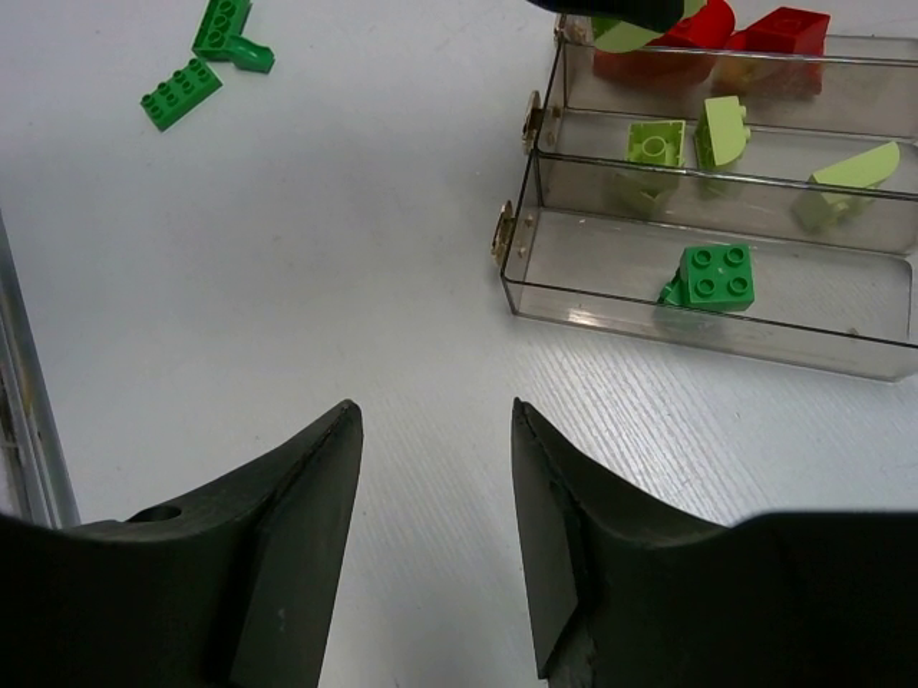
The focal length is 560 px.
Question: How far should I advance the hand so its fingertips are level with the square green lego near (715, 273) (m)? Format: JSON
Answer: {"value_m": 0.135}

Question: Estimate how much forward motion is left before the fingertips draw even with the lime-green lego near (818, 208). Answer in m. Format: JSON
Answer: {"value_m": 0.171}

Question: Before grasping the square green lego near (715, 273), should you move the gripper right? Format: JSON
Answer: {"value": true}

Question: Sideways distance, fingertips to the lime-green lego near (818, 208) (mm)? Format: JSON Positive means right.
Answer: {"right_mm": 200}

